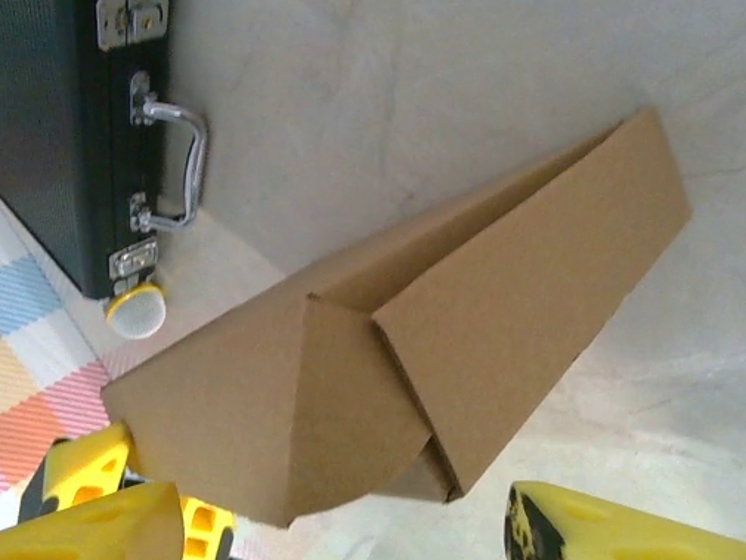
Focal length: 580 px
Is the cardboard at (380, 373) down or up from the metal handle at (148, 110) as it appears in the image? down
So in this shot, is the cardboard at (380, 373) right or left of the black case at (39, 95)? right
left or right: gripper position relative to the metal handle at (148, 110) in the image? right
